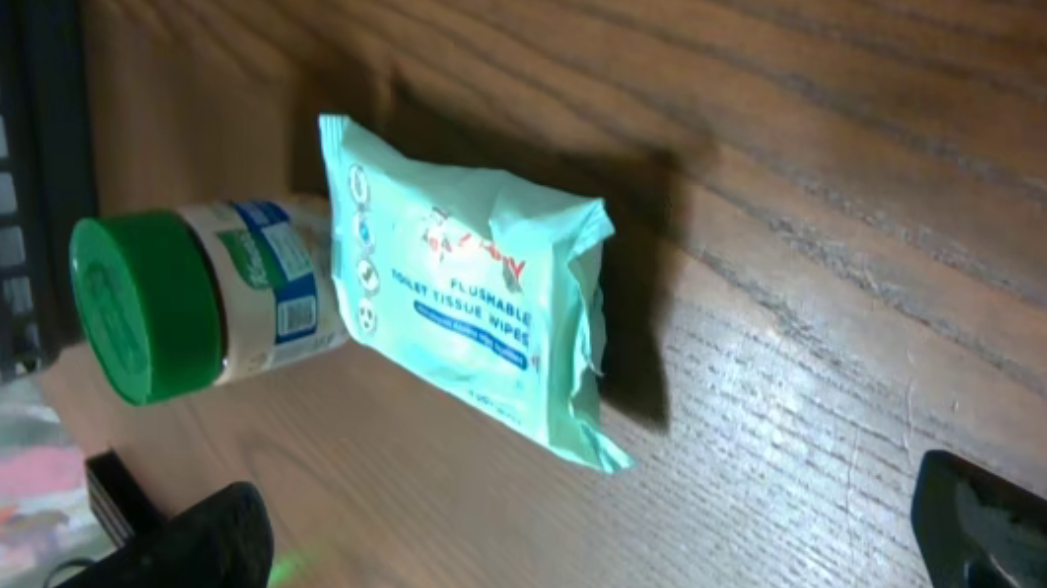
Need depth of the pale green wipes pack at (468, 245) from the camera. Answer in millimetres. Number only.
176
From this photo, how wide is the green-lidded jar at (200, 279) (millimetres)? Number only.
86
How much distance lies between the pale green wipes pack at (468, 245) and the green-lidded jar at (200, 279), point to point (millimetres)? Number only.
97
